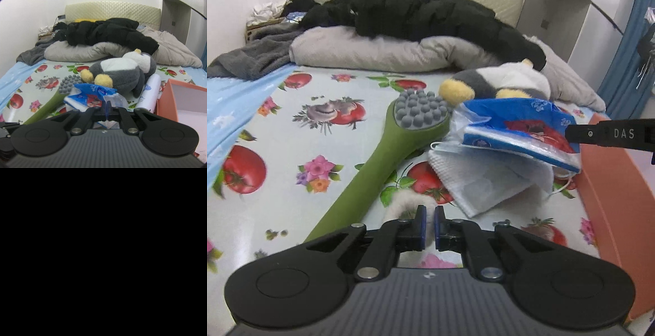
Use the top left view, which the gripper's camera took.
camera to the white bottle near (151,93) distance pls
1) 43.8 cm
2) 27.6 cm
2)
Work out which of the spot at (59,124) and the orange box near (166,98) is closer to the camera.
1) the spot at (59,124)
2) the orange box near (166,98)
1)
Report the depth value at the blue tissue packet near (89,95).
1) 19.8 cm
2) 9.7 cm
1)
What margin of depth does the spot at (170,19) have over the spot at (29,35)?
1) 55.9 cm
2) 98.0 cm
3) 31.9 cm
4) 18.2 cm
4)
What's the distance from my viewpoint to the spot at (65,92)?
1) 63.0 cm
2) 29.9 cm
3) 14.2 cm
2)
Figure out the depth difference between the spot at (164,11) and the closer spot at (184,85)
1) 24.6 cm
2) 101.4 cm
3) 49.9 cm
2)
Please tell me the depth of the spot at (131,18) as seen from the camera.
1) 81.2 cm
2) 141.7 cm
2)
Could you work out the distance between the blue tissue packet near (89,95) and the orange box near (166,98)?
1) 4.6 cm
2) 2.2 cm
3) 19.4 cm
4) 9.4 cm
3)
